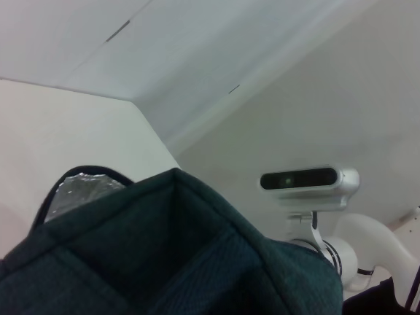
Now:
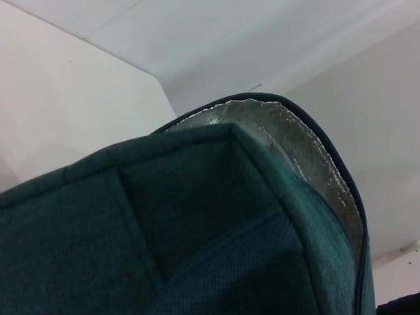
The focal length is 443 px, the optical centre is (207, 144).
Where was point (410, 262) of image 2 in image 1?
[410, 230]
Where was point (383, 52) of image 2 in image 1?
[353, 35]
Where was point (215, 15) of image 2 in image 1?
[176, 40]
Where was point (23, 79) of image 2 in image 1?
[3, 143]
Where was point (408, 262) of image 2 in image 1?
[409, 230]
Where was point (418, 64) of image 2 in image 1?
[388, 41]
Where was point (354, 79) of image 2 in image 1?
[329, 64]
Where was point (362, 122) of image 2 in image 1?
[343, 104]
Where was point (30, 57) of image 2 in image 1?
[7, 120]
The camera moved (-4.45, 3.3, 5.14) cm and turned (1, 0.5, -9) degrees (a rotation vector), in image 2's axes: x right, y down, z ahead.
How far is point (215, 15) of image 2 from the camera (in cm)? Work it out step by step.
Match in image 1: (176, 40)
Lens distortion: small
Corrected for the turn = (176, 40) rotated by (-1, -0.5, 9) degrees = (188, 44)
Parallax in y = 44 − 15 = 29 px
Pixels from centre = 44 − 144 = -100 px
Depth = (focal length × move down − pixels from centre × move ahead) ÷ parallax = (443 × 3.3 − (-100) × 5.14) ÷ 29 = (1461.9 − (-514)) ÷ 29 = 1975.9 ÷ 29 = 68.1 cm
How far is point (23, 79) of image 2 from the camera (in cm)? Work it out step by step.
Match in image 1: (3, 143)
Lens distortion: small
Corrected for the turn = (3, 143) rotated by (-1, -0.5, 9) degrees = (0, 118)
Parallax in y = 118 − 79 = 39 px
Pixels from centre = 118 − 144 = -26 px
Depth = (focal length × move down − pixels from centre × move ahead) ÷ parallax = (443 × 3.3 − (-26) × 5.14) ÷ 39 = (1461.9 − (-133.64)) ÷ 39 = 1595.54 ÷ 39 = 40.9 cm
